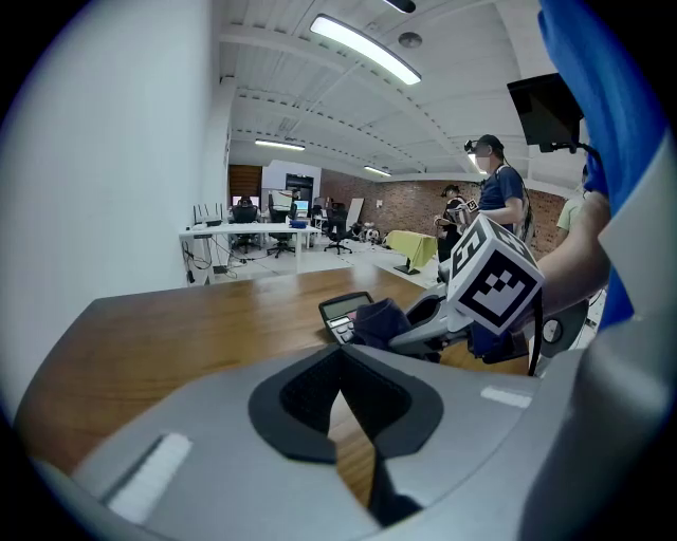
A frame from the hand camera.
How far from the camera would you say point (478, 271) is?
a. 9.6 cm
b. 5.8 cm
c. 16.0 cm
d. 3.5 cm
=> a
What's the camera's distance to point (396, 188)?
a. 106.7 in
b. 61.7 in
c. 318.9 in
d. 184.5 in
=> d
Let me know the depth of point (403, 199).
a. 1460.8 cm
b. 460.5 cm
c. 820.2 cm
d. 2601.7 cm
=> b
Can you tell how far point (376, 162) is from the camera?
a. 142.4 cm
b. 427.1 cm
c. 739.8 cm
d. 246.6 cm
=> b
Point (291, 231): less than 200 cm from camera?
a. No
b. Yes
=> b
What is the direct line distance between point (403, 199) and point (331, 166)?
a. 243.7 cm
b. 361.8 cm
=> a
